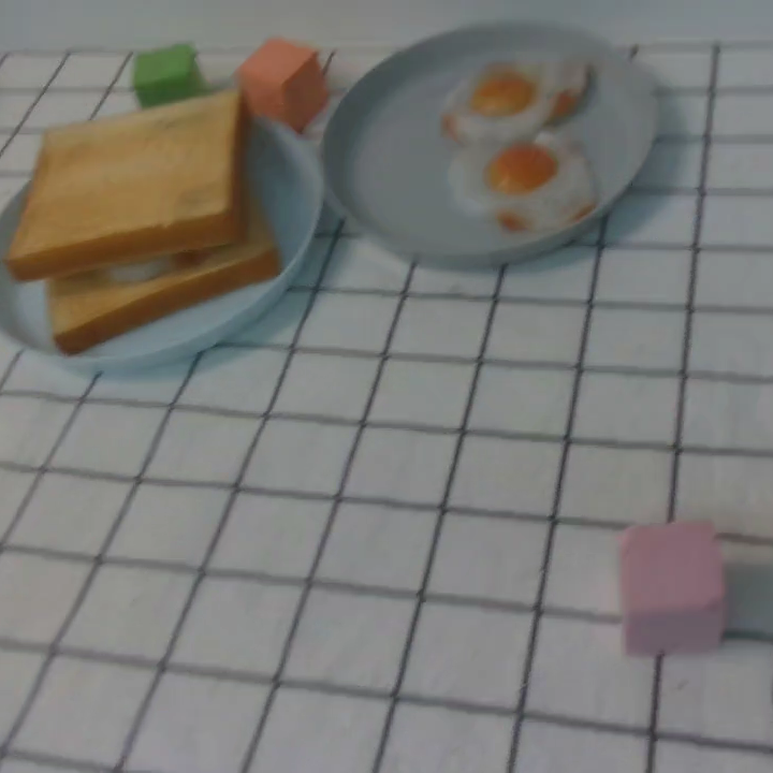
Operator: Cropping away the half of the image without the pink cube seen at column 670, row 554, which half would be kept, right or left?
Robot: right
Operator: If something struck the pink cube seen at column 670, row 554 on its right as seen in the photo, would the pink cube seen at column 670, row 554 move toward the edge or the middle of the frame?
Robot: the middle
